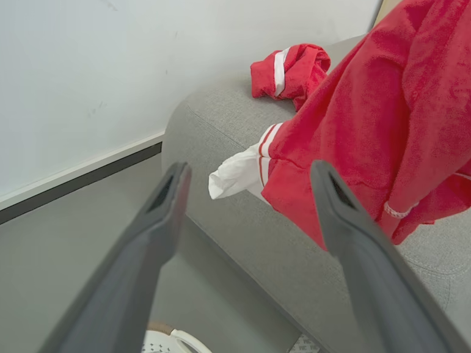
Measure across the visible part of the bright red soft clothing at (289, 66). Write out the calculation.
Real size ~ 9.7 cm
Edges: (280, 98), (296, 45)
Size in pixels = sqrt((296 - 280)**2 + (98 - 45)**2) = 55 px
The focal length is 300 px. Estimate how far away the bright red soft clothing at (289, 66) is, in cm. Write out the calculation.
Distance = focal length * real size / size in pixels = 300 * 9.7 / 55 = 52.9 cm
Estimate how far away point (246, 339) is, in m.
0.55
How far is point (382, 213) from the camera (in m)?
0.19
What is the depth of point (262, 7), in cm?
92.6
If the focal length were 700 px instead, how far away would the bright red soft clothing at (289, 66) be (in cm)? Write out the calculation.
Distance = focal length * real size / size in pixels = 700 * 9.7 / 55 = 123.5 cm
